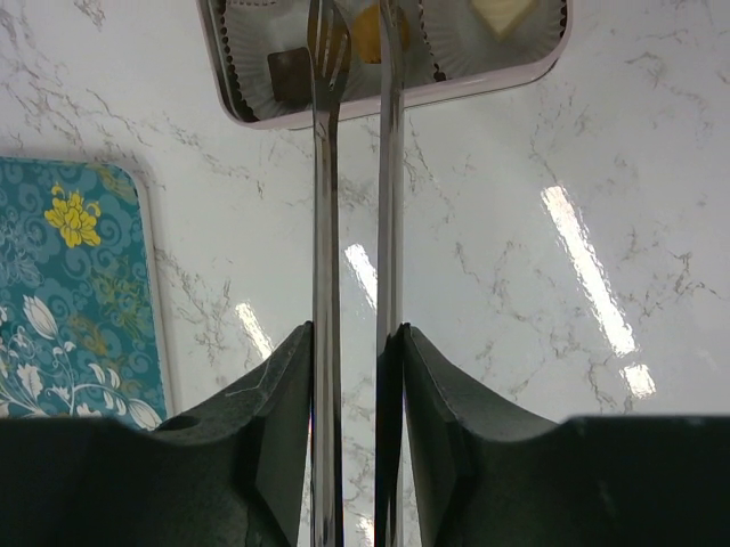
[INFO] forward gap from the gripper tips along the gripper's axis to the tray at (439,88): 12.4 centimetres
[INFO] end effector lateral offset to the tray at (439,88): right: 3.9 centimetres
